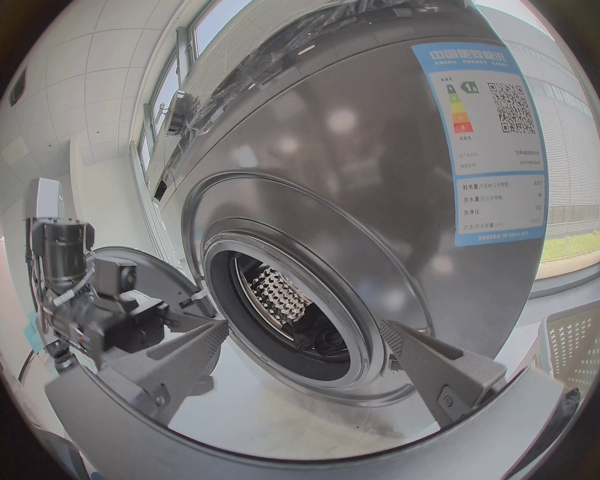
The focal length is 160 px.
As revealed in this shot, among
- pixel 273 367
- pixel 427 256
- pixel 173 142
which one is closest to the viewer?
pixel 427 256

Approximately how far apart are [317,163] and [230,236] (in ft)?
0.46

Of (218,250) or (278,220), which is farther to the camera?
(218,250)

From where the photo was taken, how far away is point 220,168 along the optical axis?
0.14 metres

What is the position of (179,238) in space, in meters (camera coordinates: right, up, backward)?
(-0.256, 0.003, -0.294)

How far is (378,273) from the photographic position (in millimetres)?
105

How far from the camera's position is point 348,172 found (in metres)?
0.09

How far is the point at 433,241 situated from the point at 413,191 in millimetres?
30

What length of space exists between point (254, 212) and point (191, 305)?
311 millimetres

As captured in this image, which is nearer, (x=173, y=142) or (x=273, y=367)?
(x=173, y=142)

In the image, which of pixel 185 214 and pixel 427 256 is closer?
pixel 427 256

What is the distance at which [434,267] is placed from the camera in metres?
0.08

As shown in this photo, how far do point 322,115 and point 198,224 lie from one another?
22.7 cm

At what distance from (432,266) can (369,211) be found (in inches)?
2.03

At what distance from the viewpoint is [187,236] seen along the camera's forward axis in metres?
0.26

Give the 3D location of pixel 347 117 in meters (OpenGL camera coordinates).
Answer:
(0.025, 0.066, -0.073)

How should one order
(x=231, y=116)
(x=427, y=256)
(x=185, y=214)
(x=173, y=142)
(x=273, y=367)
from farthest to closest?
1. (x=273, y=367)
2. (x=185, y=214)
3. (x=173, y=142)
4. (x=231, y=116)
5. (x=427, y=256)

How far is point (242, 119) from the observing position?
10.4 centimetres

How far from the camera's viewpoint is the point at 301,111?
8.3 centimetres

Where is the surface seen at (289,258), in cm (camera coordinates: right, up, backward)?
(-1.0, -1.7, -14.8)

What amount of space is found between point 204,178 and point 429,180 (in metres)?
0.20

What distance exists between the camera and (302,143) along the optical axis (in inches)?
3.63

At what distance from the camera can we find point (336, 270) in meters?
0.13
